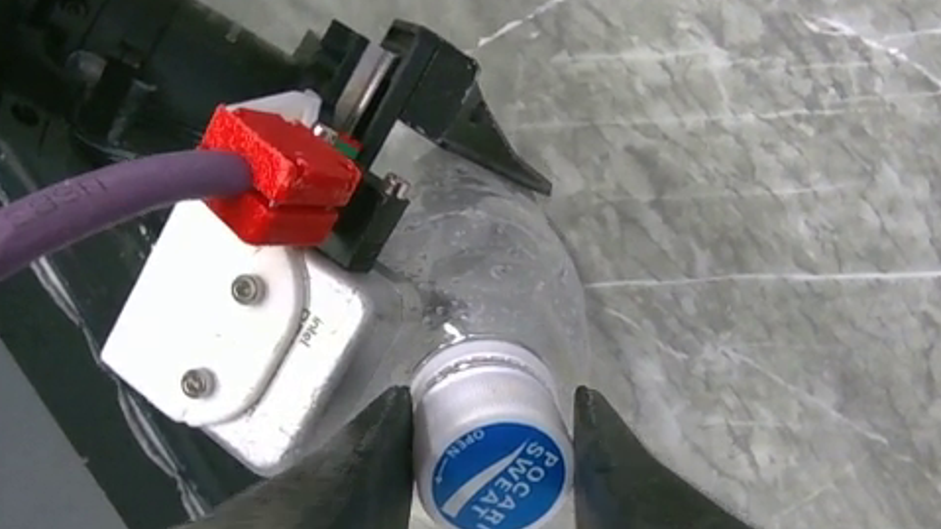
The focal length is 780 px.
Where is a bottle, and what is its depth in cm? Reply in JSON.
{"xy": [490, 360], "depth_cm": 14.1}
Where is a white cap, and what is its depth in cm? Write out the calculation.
Position in the image: (494, 453)
Edge pixels: (416, 442), (567, 435)
Apparent span = √((567 − 416)² + (442 − 435)²) = 151 px
Physical span ≈ 2.6 cm
Distance from the camera = focal length × physical span / apparent span = 780 × 2.6 / 151 = 13.4 cm
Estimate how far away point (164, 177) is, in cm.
10.1
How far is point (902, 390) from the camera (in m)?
0.367
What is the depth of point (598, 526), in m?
0.098
